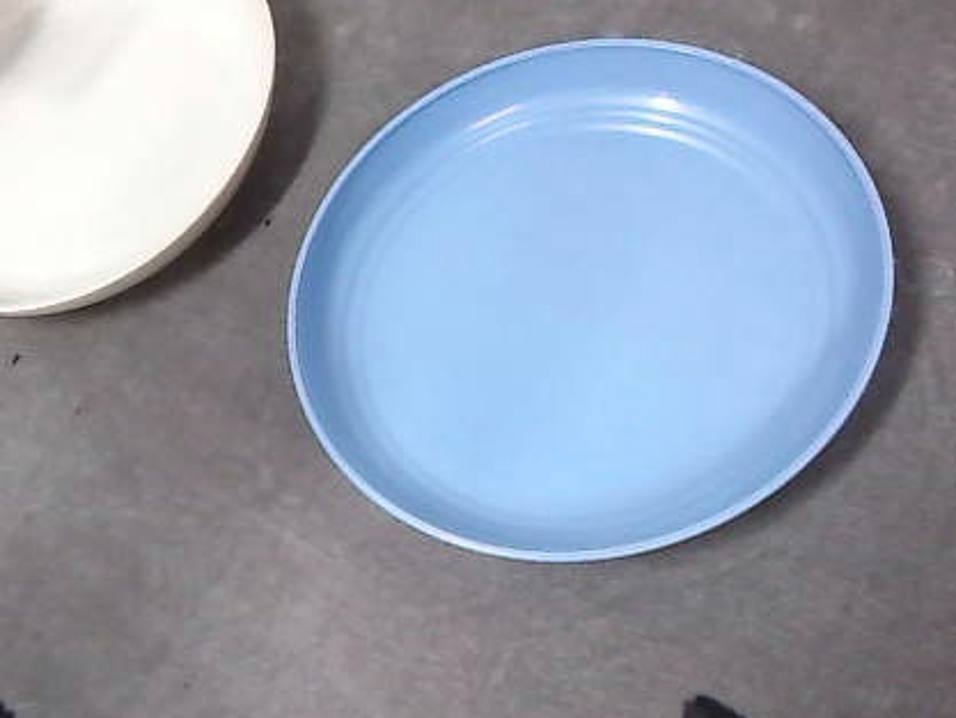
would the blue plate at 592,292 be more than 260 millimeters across No
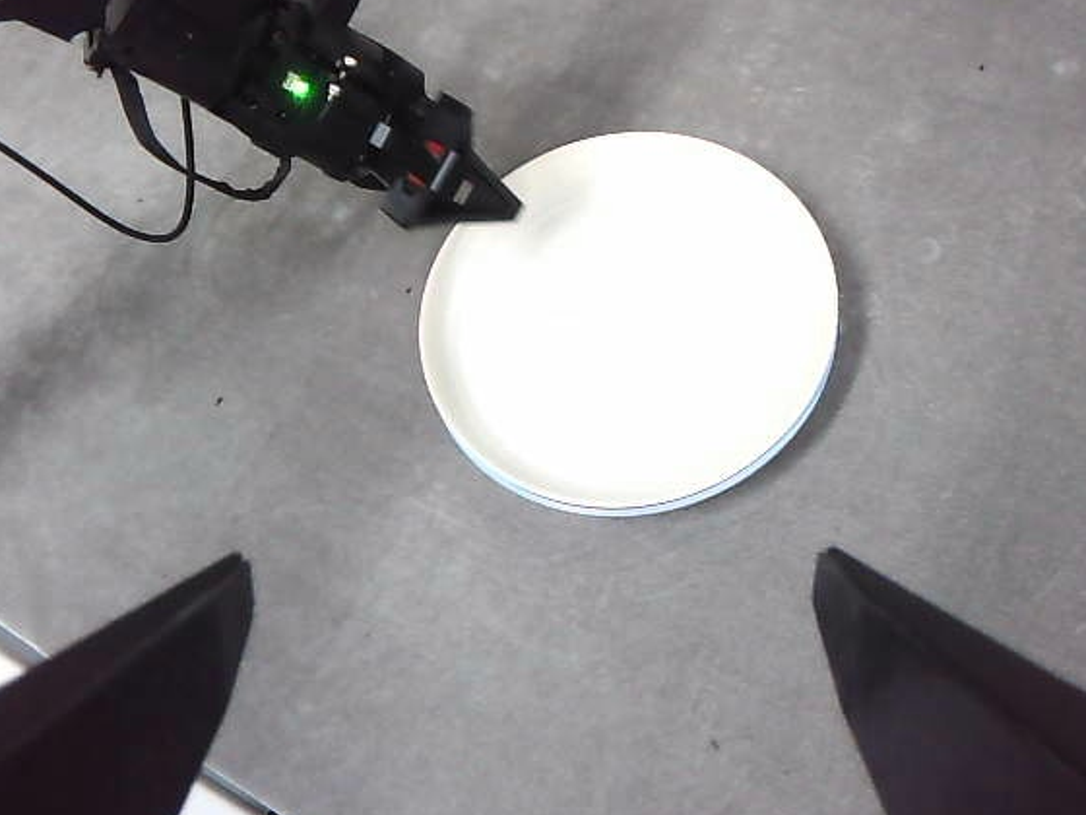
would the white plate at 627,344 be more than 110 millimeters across Yes
